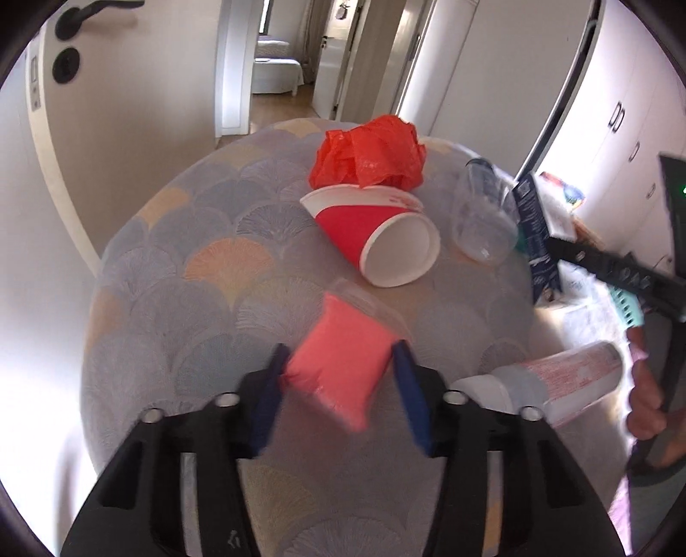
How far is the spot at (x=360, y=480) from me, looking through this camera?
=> 9.6 centimeters
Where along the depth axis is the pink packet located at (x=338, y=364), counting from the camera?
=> 11.2 centimeters
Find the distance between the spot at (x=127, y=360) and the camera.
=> 10.2 centimeters
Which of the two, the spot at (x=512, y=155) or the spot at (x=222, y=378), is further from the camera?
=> The spot at (x=512, y=155)
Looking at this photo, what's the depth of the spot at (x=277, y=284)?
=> 15.0 centimeters
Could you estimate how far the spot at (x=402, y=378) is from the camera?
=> 9.8 centimeters
